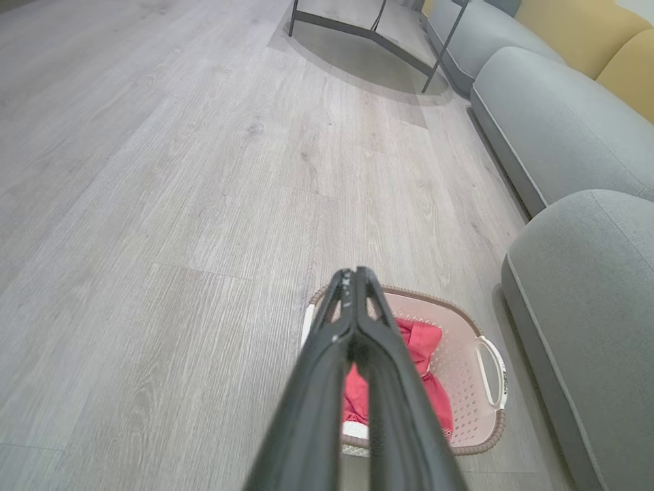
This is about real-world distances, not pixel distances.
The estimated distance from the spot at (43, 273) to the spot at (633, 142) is 139.9 centimeters.
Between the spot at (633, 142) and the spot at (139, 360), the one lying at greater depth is the spot at (633, 142).
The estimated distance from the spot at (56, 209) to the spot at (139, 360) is 36.1 centimeters.
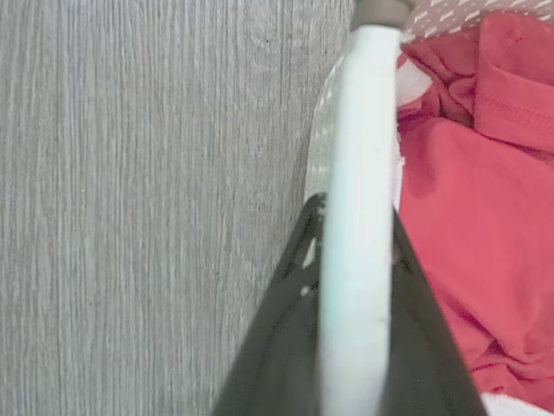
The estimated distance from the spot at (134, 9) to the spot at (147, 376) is 16.8 centimeters.
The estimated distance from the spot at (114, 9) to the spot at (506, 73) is 17.3 centimeters.
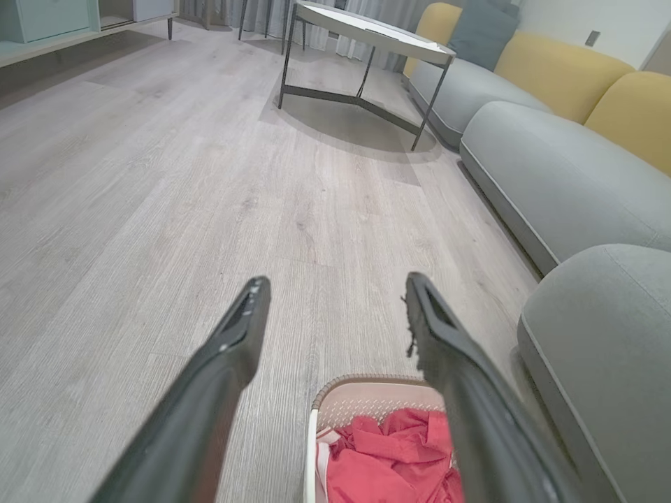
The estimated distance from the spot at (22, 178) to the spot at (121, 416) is 73.9 centimeters.
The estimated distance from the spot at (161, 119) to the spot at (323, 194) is 71.3 centimeters.
